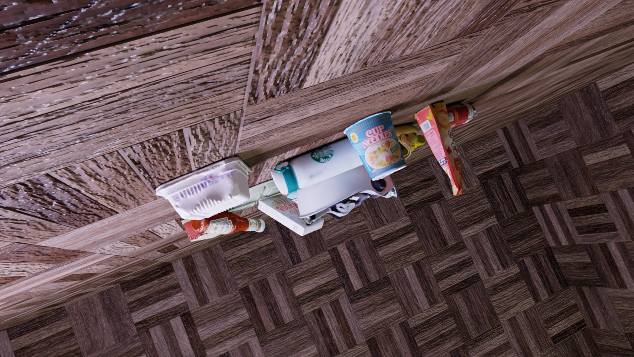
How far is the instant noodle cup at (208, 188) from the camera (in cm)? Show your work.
Opposite edges: (168, 201), (250, 169)
Physical span: about 14.6 cm
Span in pixels = sqrt((250 - 168)^2 + (201 - 169)^2) = 88 px
Focal length: about 450 px
Distance from the camera = focal length * physical span / span in pixels = 450 * 14.6 / 88 = 74.7 cm
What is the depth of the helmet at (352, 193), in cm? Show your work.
Opposite edges: (299, 212), (390, 176)
Physical span: about 23.3 cm
Span in pixels = sqrt((390 - 299)^2 + (212 - 176)^2) = 98 px
Distance from the camera = focal length * physical span / span in pixels = 450 * 23.3 / 98 = 107.0 cm
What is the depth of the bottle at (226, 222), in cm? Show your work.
Opposite edges: (190, 225), (263, 221)
Physical span: about 18.4 cm
Span in pixels = sqrt((263 - 190)^2 + (225 - 221)^2) = 73 px
Distance from the camera = focal length * physical span / span in pixels = 450 * 18.4 / 73 = 113.4 cm
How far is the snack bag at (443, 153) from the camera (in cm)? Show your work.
Opposite edges: (421, 109), (461, 192)
Physical span: about 20.5 cm
Span in pixels = sqrt((461 - 421)^2 + (192 - 109)^2) = 92 px
Distance from the camera = focal length * physical span / span in pixels = 450 * 20.5 / 92 = 100.3 cm
